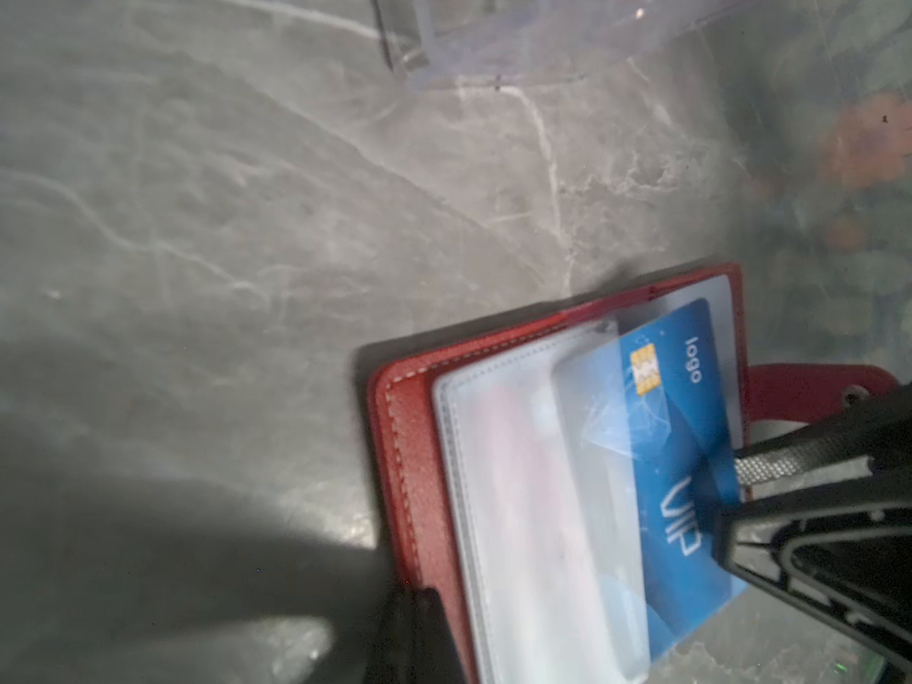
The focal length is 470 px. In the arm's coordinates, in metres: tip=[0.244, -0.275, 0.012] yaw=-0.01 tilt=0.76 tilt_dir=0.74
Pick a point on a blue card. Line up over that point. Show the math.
Blue card: at (676, 432)
Where the gripper would land: (398, 601)
Error right in the picture ≈ 0.084 m
Error up in the picture ≈ 0.028 m
Picture right, in the arm's axes = (cos(yaw), sin(yaw)) = (cos(-0.01), sin(-0.01)) = (1.000, -0.010)
Picture up, in the arm's axes = (-sin(yaw), cos(yaw)) = (0.010, 1.000)
Move = error right × picture right + error up × picture up = 0.084 × (1.000, -0.010) + 0.028 × (0.010, 1.000) = (0.084, 0.027) m
New position = tip + move = (0.244, -0.275) + (0.084, 0.027) = (0.328, -0.248) m
Length of the move = √(0.084² + 0.027²) = 0.088 m
Lined up before the move (within 0.02 m)? 0.088 ≥ 0.02, so no
